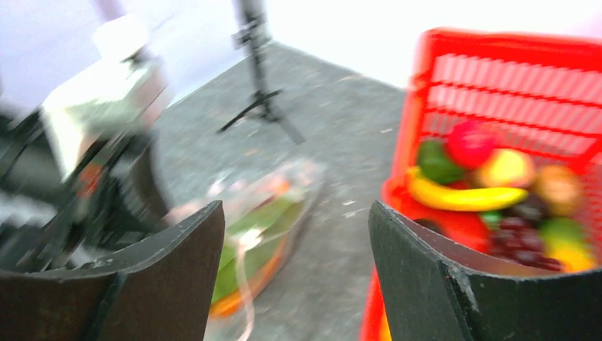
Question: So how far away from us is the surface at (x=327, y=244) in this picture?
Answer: 49.5 centimetres

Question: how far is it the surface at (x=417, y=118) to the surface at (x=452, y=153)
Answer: 19.6 centimetres

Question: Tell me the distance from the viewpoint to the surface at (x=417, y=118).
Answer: 33.4 centimetres

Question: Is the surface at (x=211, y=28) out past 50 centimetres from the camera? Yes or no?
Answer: yes

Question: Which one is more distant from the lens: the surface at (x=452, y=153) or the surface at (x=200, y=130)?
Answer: the surface at (x=200, y=130)

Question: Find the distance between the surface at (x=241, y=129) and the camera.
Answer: 67.5 centimetres

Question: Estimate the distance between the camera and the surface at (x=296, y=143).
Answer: 63.8 centimetres

